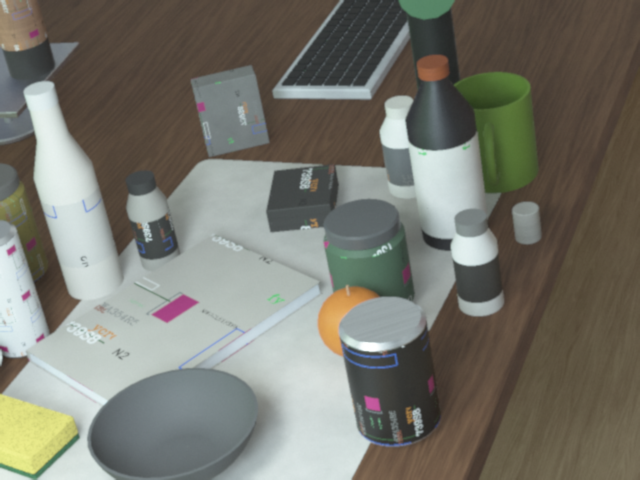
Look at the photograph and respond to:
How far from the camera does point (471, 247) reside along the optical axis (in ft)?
4.468

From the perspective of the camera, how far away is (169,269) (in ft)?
5.024

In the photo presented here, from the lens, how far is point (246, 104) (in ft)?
5.693

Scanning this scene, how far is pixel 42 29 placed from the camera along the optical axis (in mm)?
1854

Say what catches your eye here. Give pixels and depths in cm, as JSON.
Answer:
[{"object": "cylinder", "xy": [527, 223], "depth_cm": 147.5}, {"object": "box", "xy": [302, 197], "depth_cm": 158.6}]

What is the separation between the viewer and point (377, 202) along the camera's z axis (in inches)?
55.61

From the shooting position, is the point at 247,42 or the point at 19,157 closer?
the point at 19,157

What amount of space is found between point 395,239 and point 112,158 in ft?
1.762

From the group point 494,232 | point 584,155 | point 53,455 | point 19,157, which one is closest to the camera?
point 53,455

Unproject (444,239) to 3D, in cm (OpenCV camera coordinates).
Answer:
(12.6, -0.1, 149.5)

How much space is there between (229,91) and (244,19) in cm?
40.1

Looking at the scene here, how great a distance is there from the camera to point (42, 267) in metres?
1.581

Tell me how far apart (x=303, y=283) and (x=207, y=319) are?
0.103 metres

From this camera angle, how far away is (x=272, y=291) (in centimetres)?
146.4

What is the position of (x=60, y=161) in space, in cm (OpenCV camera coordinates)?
(-25.6, -7.8, 145.9)

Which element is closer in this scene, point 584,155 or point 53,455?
point 53,455

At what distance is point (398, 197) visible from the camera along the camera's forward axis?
1608mm

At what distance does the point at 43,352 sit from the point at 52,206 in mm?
148
